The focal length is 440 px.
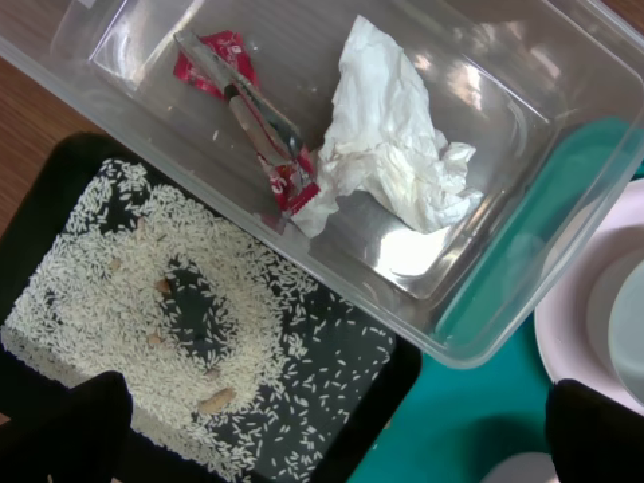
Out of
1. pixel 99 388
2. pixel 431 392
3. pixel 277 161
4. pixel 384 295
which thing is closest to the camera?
pixel 99 388

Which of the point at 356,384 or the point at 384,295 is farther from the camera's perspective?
the point at 356,384

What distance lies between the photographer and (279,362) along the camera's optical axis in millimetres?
320

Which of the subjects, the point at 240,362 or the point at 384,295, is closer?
the point at 384,295

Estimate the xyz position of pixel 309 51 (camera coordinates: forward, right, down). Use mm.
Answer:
(299, -8, -130)

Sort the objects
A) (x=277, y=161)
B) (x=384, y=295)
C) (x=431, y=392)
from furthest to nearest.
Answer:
1. (x=431, y=392)
2. (x=384, y=295)
3. (x=277, y=161)

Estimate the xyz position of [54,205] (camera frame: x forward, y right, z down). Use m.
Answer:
(0.303, -0.182, -0.024)

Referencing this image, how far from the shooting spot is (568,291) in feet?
0.986

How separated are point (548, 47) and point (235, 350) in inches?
11.29

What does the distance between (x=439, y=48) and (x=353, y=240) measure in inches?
5.70

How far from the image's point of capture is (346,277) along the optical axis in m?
0.285

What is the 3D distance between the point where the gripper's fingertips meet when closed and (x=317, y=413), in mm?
246

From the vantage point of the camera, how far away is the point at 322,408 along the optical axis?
0.322 m

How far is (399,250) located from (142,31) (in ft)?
0.757

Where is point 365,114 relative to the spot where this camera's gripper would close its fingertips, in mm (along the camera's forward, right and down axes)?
(159, 22, -108)

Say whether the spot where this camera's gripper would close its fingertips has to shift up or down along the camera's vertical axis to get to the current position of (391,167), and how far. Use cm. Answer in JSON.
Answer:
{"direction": "up", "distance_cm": 8.0}

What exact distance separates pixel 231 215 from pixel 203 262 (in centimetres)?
11.3

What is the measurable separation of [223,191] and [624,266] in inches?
10.95

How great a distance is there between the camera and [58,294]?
1.050 ft

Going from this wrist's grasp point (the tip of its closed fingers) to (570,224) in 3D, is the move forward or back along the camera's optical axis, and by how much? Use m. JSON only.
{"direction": "forward", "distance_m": 0.117}

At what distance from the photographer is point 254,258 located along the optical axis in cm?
31.4

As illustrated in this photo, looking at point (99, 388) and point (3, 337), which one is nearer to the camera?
point (99, 388)

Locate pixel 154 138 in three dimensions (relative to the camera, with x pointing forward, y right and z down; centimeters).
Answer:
(28.1, -10.6, -6.5)

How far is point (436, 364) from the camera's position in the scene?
12.52 inches

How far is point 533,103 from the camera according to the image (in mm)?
297

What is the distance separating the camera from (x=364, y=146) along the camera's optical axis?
0.258 metres

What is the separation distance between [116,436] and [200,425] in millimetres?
257
